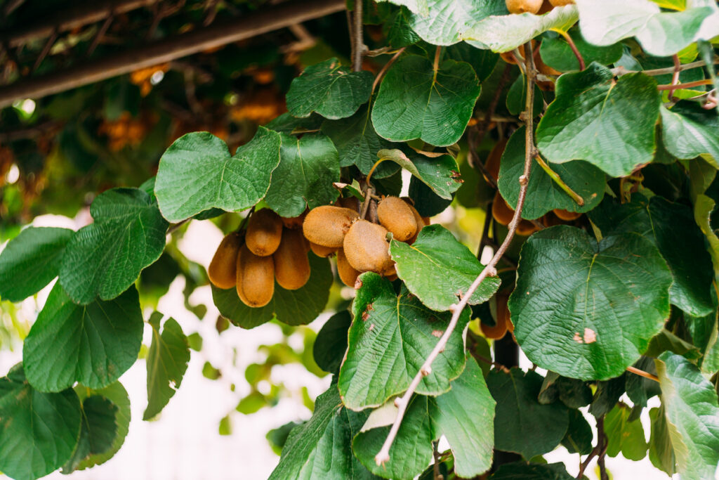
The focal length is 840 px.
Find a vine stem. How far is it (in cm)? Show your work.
Pixel: (486, 269)
Edges: (383, 462), (530, 44)
Apparent size = √((530 - 383)² + (462 - 44)²) = 443 px
True size ≈ 39.4 cm
Distance from the camera = focal length · true size / apparent size = 840 · 39.4 / 443 = 74.7 cm
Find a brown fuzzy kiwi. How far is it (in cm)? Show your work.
Pixel: (256, 278)
Edges: (246, 244), (259, 306)
Apparent size = √((259 - 246)² + (306 - 244)²) = 63 px
True size ≈ 6.9 cm
Distance from the camera = focal length · true size / apparent size = 840 · 6.9 / 63 = 92.0 cm
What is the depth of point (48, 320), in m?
0.966
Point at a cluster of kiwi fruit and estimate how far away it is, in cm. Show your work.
Pixel: (362, 235)
Edges: (309, 241), (428, 223)
Apparent size = √((428 - 309)² + (241 - 223)²) = 120 px
True size ≈ 11.7 cm
Distance from the camera = focal length · true size / apparent size = 840 · 11.7 / 120 = 81.9 cm
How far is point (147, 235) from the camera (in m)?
0.900
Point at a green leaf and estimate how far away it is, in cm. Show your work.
Pixel: (588, 301)
Edges: (513, 320), (670, 280)
Apparent size = √((670 - 513)² + (320 - 280)²) = 162 px
True size ≈ 15.7 cm
Distance from the camera = focal length · true size / apparent size = 840 · 15.7 / 162 = 81.4 cm
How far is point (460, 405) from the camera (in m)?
0.779
